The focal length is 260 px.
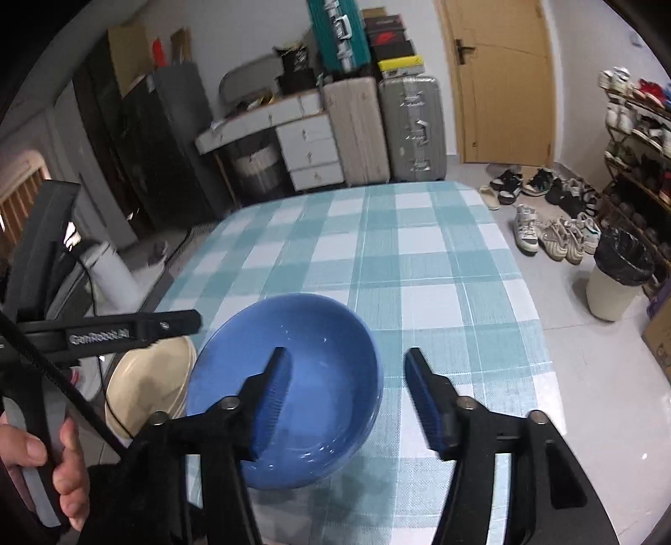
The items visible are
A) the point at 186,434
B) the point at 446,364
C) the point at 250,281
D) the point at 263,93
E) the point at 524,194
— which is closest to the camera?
the point at 186,434

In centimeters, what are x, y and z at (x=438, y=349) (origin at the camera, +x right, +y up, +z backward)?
(10.3, -6.7, -27.5)

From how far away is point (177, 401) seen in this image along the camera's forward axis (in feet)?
0.82

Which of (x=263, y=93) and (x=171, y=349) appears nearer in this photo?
(x=171, y=349)

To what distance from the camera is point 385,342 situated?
0.977 ft

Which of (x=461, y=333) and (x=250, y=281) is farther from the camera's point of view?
(x=250, y=281)

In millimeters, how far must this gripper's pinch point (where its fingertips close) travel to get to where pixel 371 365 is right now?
63

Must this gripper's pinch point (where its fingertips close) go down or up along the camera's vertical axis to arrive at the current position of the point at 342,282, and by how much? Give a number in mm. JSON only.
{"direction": "up", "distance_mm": 48}

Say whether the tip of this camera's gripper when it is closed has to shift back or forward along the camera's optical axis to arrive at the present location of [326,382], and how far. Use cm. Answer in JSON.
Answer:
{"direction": "forward", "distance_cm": 11.3}

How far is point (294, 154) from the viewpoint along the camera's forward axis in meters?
1.46

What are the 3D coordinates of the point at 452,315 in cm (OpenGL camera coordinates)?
(13.2, -3.2, -30.2)

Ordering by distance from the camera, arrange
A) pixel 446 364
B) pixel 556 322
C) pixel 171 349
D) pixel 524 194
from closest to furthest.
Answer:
pixel 446 364 < pixel 171 349 < pixel 556 322 < pixel 524 194

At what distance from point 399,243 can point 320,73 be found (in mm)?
1434

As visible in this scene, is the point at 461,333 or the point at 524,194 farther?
the point at 524,194

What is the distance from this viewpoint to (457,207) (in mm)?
472

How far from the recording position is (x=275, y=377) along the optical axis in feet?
0.31

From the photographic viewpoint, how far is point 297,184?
5.332 ft

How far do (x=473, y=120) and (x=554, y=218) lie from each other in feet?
3.29

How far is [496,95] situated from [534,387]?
2.10m

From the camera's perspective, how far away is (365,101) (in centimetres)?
115.0

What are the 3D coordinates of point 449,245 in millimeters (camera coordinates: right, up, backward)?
(169, 75, -398)

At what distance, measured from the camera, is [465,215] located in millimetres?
447

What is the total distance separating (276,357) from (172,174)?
2.19 metres

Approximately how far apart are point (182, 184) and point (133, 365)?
1871 mm

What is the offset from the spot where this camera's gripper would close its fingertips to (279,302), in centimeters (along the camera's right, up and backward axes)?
(-6.5, 2.5, -11.2)

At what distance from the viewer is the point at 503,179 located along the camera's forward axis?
1289 millimetres

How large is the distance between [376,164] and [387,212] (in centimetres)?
112.7
